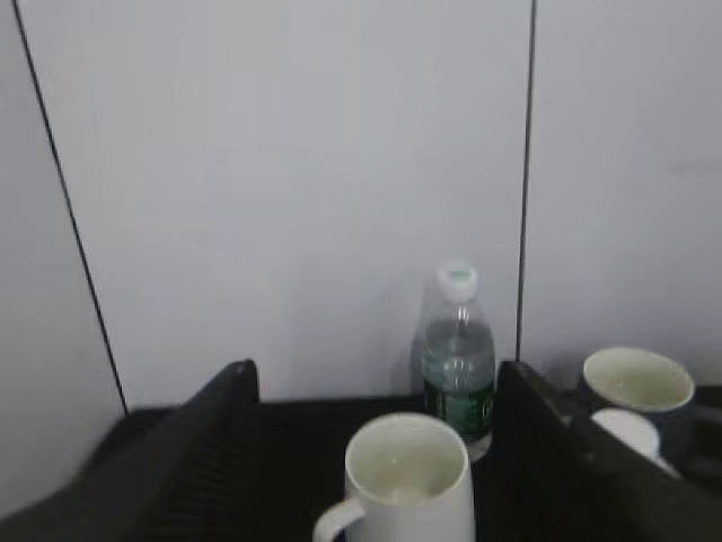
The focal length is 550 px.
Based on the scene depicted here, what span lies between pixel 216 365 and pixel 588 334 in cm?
34.8

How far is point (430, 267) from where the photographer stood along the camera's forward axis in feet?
1.60

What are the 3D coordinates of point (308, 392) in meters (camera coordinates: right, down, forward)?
(-0.051, 0.135, 0.539)

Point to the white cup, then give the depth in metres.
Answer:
(404,479), 0.358 metres

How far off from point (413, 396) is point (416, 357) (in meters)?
0.04

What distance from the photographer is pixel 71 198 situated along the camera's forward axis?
46.6 centimetres

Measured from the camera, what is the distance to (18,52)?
1.359 feet

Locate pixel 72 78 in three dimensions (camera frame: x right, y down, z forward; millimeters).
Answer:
(-221, -134, 430)

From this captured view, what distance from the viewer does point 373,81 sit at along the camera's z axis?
42.7 centimetres

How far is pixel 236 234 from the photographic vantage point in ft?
1.57

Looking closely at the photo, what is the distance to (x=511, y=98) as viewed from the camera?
428 millimetres

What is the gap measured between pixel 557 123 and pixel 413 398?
268 millimetres

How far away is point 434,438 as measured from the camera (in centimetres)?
35.0

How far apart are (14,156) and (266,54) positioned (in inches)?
7.80

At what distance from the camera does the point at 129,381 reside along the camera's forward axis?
53.1 centimetres
